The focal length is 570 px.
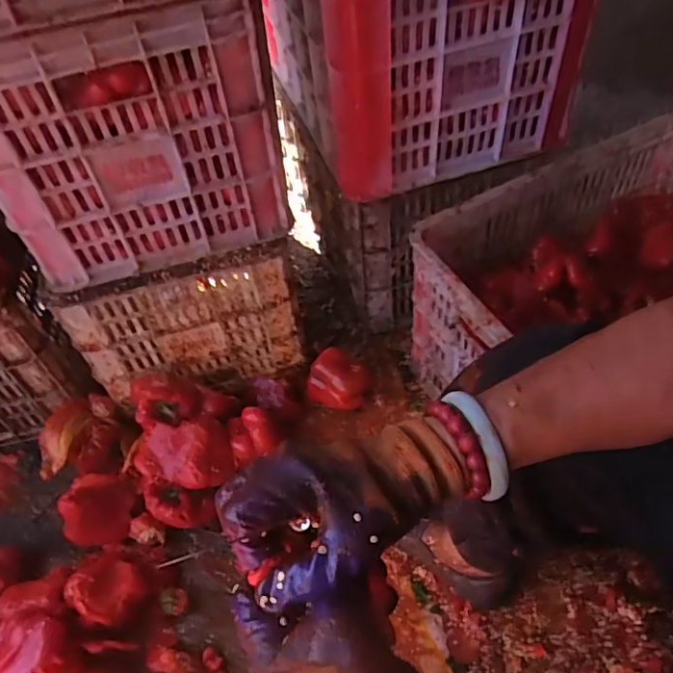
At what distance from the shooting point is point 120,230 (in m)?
0.73

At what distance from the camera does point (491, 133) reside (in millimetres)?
852

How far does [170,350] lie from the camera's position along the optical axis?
88.6 cm

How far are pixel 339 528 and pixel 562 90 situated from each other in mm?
769

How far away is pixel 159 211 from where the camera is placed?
0.73 m

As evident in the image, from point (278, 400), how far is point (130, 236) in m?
0.35

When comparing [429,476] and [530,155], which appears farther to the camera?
[530,155]

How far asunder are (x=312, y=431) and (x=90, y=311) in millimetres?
389

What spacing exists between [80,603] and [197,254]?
478mm

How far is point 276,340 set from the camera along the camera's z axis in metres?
0.94

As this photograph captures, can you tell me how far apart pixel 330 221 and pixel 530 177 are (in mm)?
341

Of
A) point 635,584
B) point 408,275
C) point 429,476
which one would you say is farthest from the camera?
point 408,275

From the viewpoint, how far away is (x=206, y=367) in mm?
938

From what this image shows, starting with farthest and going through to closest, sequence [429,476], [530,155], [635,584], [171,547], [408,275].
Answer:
[408,275], [530,155], [171,547], [635,584], [429,476]

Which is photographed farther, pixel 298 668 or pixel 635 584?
pixel 635 584

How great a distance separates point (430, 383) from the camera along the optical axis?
97.0 centimetres

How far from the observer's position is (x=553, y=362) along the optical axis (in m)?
0.35

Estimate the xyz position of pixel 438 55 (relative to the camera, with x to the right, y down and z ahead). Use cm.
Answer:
(12.4, -33.6, 74.8)

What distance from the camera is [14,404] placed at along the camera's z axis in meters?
0.89

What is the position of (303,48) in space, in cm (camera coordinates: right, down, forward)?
(-4.8, -40.1, 87.1)

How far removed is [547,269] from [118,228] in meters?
0.56

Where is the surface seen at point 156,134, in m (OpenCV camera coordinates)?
(-0.200, -0.217, 0.663)
